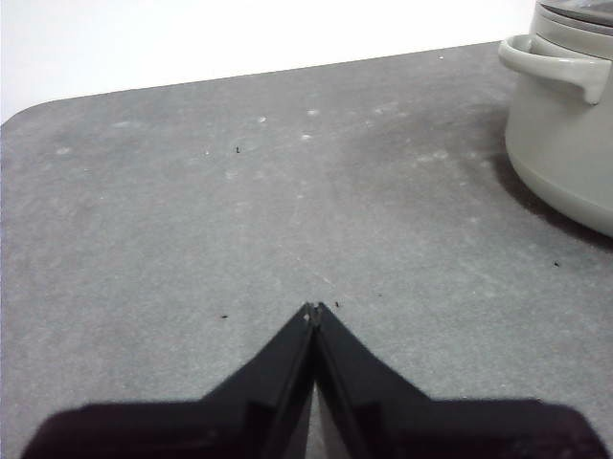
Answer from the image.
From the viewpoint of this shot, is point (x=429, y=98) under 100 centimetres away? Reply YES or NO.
YES
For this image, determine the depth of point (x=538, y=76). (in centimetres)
I'd say 25.3 centimetres.
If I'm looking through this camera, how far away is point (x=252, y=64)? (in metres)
Somewhere near 0.697 metres.
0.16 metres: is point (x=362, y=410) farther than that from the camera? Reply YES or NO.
NO
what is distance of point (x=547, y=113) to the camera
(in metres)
Roughly 0.285 metres from the viewpoint.
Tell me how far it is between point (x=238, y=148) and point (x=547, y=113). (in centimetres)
roughly 30.4 centimetres
